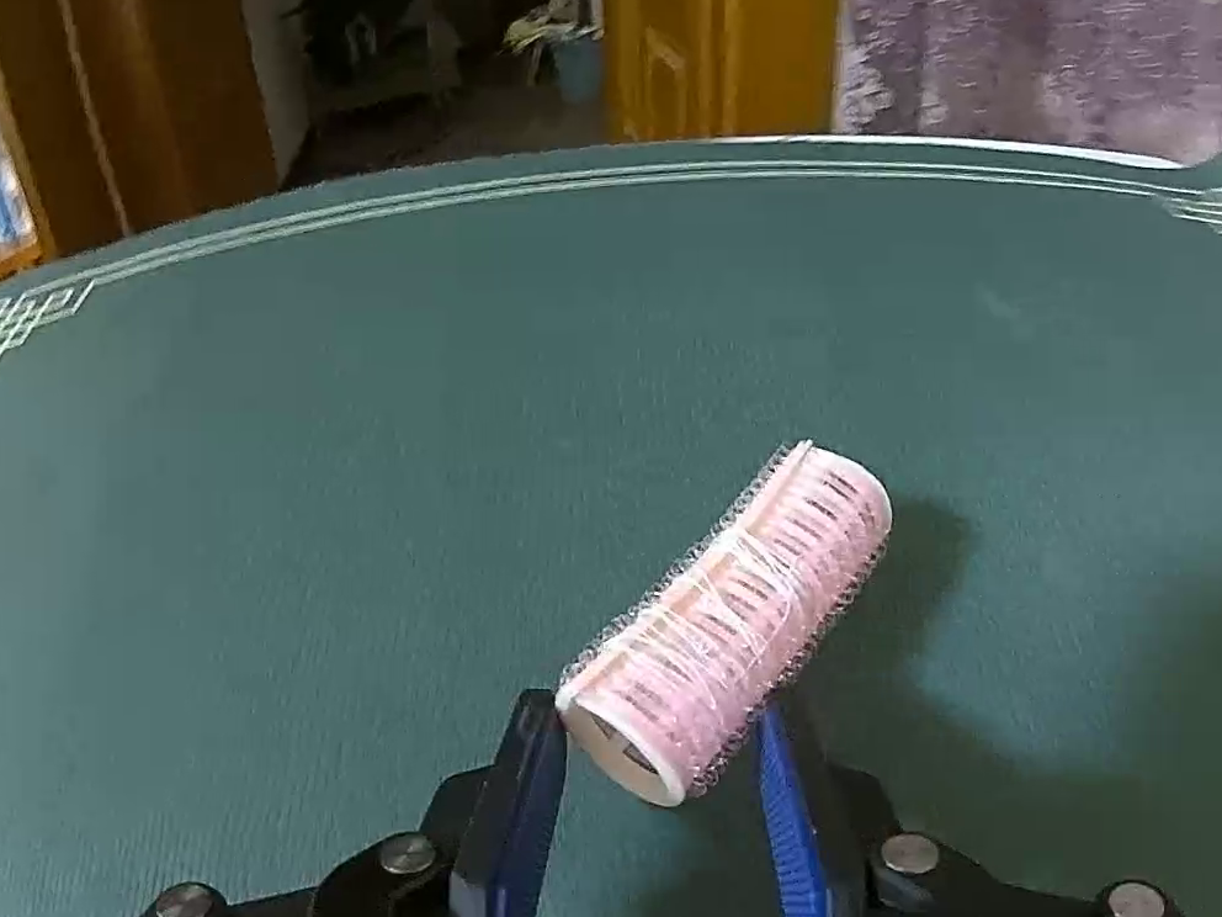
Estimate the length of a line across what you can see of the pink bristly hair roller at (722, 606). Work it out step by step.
Actual size ≈ 2.8 cm
Opposite edges: (679, 565), (793, 676)
Size in pixels = √((793 - 679)² + (676 - 565)²) = 159 px
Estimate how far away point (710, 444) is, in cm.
20.0
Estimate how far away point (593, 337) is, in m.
0.23
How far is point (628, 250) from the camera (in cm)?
26.5
